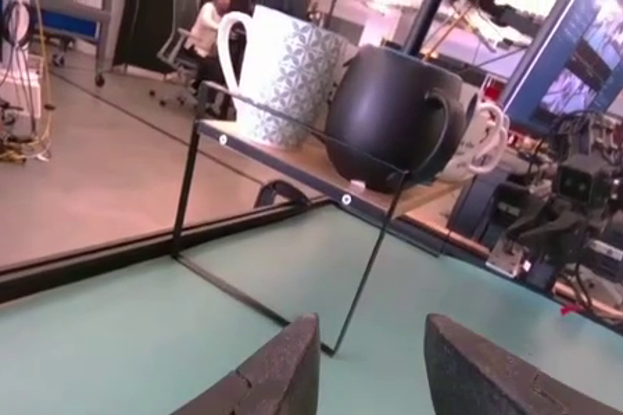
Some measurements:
end effector tip to the mug @ [293, 50] distance: 0.312 meters
